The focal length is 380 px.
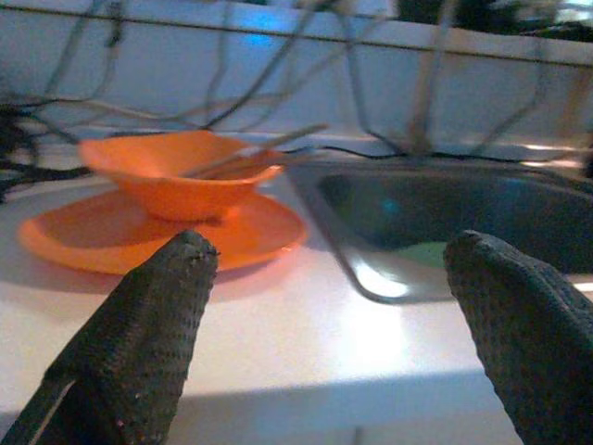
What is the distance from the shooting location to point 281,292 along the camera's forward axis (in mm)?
289

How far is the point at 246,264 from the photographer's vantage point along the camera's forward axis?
11.63 inches

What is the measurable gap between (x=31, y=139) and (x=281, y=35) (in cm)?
39.0

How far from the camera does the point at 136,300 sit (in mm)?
67

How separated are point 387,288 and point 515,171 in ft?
1.911

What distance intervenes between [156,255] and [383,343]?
0.198 metres

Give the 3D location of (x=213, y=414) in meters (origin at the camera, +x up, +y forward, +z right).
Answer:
(-0.102, 0.202, -0.046)

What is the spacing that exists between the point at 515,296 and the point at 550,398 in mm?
18

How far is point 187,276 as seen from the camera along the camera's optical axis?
8.2cm

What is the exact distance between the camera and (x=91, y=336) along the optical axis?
6.0 cm

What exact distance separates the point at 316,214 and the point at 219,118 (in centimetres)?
30.2

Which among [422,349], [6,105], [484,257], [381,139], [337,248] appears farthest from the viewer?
[381,139]

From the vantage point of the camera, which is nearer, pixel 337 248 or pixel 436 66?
pixel 337 248

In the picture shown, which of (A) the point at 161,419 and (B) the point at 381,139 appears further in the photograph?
(B) the point at 381,139

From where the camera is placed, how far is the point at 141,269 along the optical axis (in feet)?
0.252

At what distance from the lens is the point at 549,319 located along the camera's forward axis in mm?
64

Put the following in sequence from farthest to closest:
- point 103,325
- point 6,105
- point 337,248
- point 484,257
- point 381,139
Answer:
point 381,139 > point 6,105 > point 337,248 > point 484,257 > point 103,325

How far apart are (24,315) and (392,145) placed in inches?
25.05

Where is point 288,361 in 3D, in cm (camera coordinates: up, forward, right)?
(-8.1, 22.4, -0.6)

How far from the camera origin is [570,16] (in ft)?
2.258

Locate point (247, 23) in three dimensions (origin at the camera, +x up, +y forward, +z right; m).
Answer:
(0.319, 0.589, -0.081)

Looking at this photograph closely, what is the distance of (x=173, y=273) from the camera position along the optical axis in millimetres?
77

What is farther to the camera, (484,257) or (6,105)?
(6,105)
